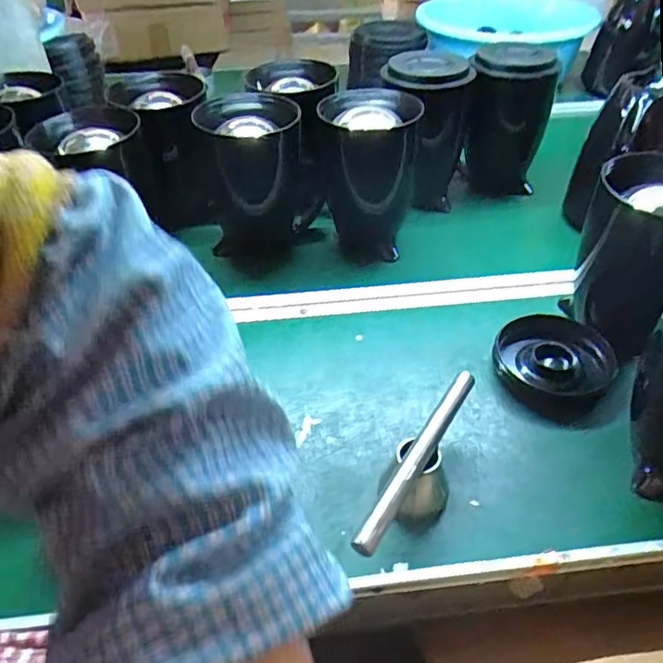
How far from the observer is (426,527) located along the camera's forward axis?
1.641ft

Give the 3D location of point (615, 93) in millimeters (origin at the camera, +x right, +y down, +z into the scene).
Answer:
(379, -317, 769)

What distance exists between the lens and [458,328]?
0.677 meters

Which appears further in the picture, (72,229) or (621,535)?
(621,535)

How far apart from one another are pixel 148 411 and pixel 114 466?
0.071 feet

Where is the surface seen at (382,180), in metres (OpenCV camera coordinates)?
(0.069, -0.204, 0.777)

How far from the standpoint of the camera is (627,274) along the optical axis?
60.6cm

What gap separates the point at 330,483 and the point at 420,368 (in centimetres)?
17.6

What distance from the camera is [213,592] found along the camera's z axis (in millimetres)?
186

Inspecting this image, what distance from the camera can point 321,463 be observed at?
0.547 metres

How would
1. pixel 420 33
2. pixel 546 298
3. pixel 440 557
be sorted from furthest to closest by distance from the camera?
1. pixel 420 33
2. pixel 546 298
3. pixel 440 557

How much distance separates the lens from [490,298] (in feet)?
2.395

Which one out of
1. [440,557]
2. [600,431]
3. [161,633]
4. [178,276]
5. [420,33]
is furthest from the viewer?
[420,33]

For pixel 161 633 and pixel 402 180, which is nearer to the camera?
pixel 161 633

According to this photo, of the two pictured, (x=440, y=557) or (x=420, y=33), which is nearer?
(x=440, y=557)

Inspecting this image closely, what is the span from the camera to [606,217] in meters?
0.597

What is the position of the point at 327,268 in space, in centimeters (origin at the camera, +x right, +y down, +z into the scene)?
(-0.6, -8.8, 81.4)

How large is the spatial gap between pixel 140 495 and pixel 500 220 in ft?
2.670

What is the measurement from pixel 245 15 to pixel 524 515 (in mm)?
2077

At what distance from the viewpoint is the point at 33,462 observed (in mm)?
194

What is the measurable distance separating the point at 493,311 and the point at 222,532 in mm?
569

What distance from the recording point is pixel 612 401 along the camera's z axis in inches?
23.02

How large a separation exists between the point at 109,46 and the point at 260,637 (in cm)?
175.2
